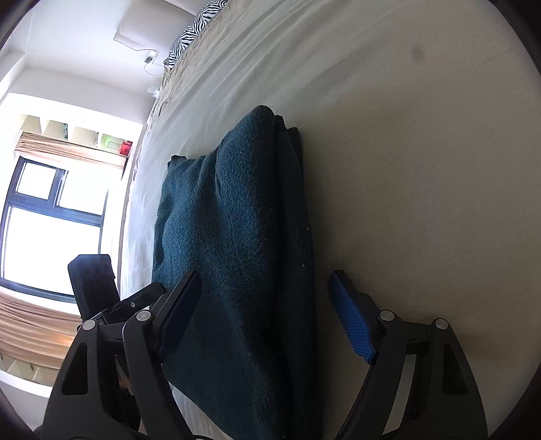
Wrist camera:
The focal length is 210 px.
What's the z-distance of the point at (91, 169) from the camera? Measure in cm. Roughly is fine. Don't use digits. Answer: One hundred sixty-two centimetres
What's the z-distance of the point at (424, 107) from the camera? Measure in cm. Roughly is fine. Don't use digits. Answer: Ten centimetres
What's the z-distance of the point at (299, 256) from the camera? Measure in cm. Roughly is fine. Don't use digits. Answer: Thirteen centimetres
